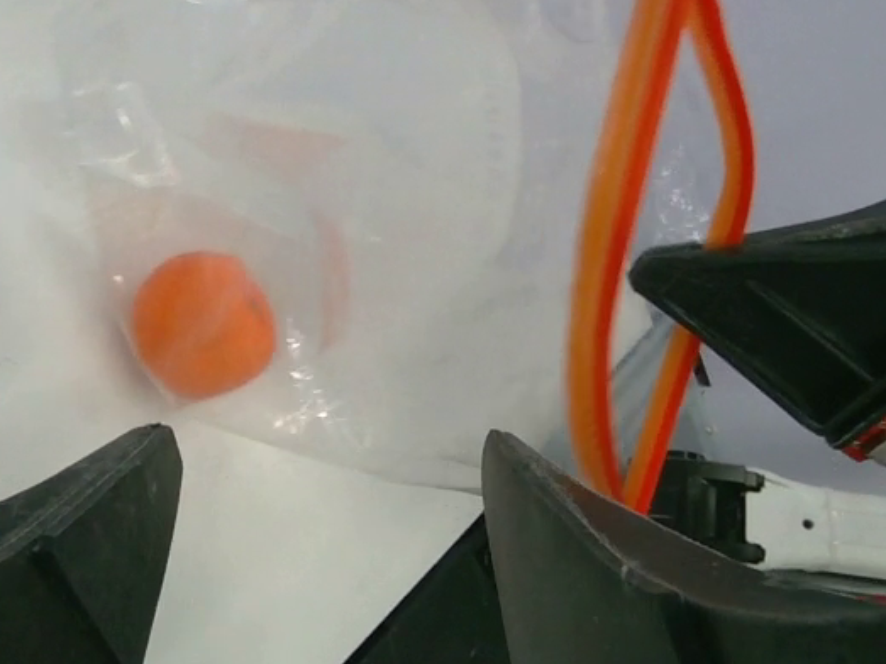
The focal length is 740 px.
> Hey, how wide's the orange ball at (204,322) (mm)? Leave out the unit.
68
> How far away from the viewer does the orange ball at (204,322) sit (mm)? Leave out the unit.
343
